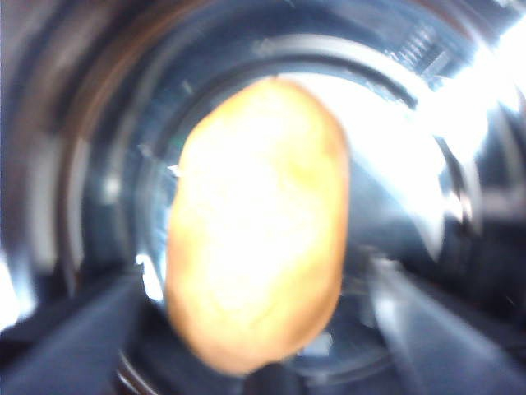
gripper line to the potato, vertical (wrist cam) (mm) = up by 30
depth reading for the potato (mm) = 96
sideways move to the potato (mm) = left by 3
